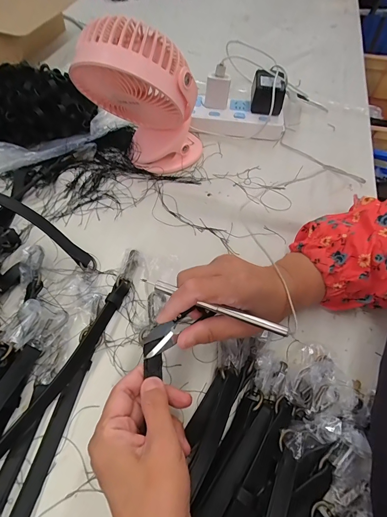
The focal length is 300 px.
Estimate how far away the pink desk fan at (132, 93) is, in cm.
39.3
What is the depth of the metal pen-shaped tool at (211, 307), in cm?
26.7
